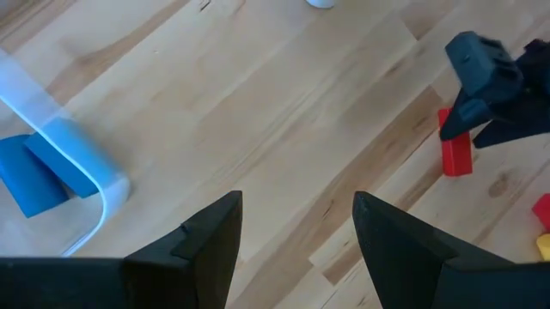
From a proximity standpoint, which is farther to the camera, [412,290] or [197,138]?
[197,138]

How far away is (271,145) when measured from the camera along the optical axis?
279mm

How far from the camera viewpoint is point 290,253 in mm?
289

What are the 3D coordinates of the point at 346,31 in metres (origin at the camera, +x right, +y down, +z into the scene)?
(0.072, -0.130, 0.287)

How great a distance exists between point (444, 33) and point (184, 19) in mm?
278

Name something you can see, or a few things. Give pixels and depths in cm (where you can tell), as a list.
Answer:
- blue block (31, 175): 21.7 cm
- clear bin (59, 147)

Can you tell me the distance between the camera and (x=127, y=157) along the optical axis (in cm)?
25.6

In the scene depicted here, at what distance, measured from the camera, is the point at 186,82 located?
262mm

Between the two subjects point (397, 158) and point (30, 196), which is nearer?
point (30, 196)

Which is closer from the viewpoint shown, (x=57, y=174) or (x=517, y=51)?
(x=57, y=174)

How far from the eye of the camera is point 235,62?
269 millimetres

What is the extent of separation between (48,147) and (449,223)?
402mm

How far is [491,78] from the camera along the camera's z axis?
0.182 metres

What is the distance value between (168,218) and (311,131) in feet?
0.540

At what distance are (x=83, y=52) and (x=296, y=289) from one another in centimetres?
30.5

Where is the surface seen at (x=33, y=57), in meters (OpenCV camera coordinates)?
(-0.210, -0.086, 0.237)

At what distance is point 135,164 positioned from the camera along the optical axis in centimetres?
25.7

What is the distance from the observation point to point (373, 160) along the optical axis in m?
0.300
